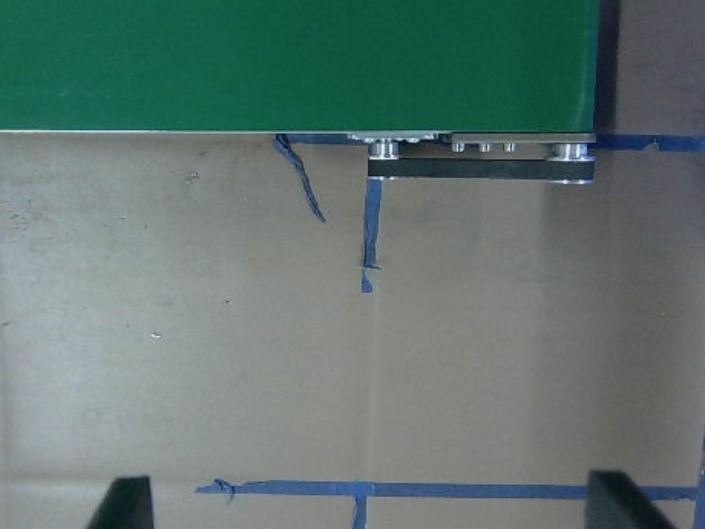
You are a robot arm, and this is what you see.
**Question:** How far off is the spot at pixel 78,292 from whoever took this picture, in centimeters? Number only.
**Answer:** 46.0

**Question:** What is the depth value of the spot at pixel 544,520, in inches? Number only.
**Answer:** 20.0

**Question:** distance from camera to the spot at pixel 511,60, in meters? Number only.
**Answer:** 0.383

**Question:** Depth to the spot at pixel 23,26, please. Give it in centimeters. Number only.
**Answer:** 36.4

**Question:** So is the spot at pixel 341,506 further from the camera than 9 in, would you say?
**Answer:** yes

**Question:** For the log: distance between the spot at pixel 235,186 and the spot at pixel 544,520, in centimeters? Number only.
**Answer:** 31.2

